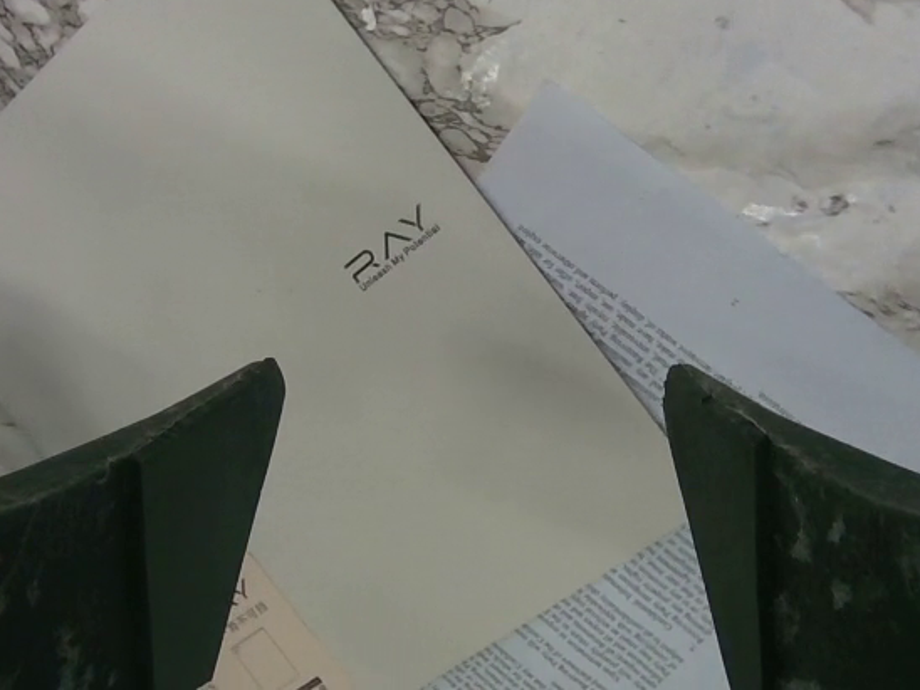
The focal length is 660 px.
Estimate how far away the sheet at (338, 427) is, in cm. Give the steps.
Actual size: about 31.7 cm
Endpoints: (54, 59), (499, 636)
Apparent size = sqrt((499 - 54)^2 + (636 - 59)^2) = 729 px
Distance from the camera = focal length * actual size / apparent size = 660 * 31.7 / 729 = 28.7 cm
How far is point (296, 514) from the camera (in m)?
0.297
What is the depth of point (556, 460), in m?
0.265
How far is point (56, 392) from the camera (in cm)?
31.7
